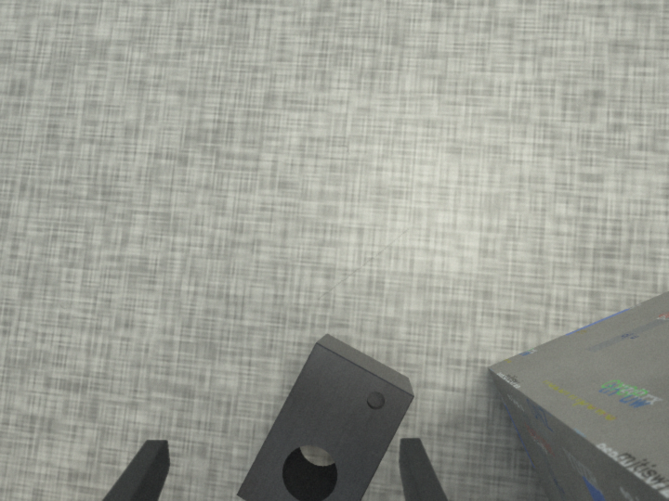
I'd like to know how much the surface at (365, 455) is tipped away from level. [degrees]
0°.
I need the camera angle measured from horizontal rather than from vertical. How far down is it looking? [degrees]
83°.
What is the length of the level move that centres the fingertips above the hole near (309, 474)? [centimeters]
3 cm.
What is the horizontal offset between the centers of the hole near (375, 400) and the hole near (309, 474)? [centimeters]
4 cm.
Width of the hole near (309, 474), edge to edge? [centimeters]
2 cm.
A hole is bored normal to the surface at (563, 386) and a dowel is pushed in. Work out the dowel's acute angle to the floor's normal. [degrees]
90°.
